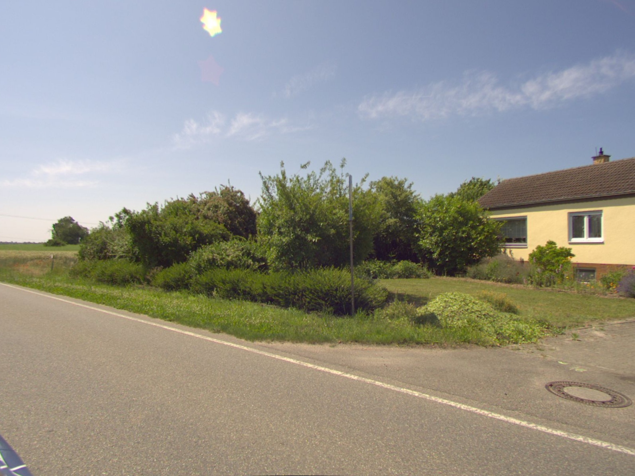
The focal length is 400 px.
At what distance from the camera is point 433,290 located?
13473mm

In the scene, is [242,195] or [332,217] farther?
[242,195]

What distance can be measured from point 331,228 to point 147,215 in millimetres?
8379

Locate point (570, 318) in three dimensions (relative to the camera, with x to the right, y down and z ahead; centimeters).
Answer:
(501, 156, 811)

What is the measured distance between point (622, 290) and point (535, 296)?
266 centimetres

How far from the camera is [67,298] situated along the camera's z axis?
11662 mm

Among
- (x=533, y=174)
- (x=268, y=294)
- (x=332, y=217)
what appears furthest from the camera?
(x=533, y=174)

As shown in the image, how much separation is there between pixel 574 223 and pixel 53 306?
20776 millimetres

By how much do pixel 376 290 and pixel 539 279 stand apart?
11980mm

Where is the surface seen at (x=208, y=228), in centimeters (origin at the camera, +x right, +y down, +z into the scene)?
(-431, -37, 1550)

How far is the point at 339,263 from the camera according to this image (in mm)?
10586

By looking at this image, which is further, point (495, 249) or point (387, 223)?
point (495, 249)

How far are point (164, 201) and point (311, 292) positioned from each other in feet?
42.5

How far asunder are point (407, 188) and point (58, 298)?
66.1 feet

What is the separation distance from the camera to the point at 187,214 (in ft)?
54.3

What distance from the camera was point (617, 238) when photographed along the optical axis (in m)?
17.1

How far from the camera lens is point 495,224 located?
1952cm

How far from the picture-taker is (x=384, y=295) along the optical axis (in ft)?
27.3

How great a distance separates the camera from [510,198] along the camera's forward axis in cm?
2217

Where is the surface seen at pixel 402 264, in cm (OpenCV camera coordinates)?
(389, 120, 1843)

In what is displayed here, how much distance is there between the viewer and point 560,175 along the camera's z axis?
860 inches

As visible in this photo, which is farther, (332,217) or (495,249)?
(495,249)

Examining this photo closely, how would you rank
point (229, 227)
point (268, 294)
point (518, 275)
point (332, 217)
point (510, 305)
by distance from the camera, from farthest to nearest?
point (229, 227)
point (518, 275)
point (332, 217)
point (268, 294)
point (510, 305)
